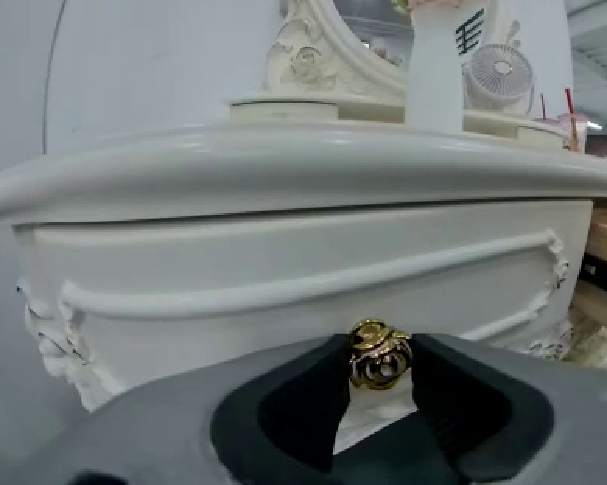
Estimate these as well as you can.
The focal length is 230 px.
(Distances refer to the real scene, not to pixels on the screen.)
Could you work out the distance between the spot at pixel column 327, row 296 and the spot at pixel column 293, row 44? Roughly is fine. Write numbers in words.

Five hundred ten millimetres.

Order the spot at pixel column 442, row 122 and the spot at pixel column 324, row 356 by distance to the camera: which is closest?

The spot at pixel column 324, row 356.

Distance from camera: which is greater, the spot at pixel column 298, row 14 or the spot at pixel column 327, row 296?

The spot at pixel column 298, row 14.

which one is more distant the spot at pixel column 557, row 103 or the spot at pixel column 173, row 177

The spot at pixel column 557, row 103.

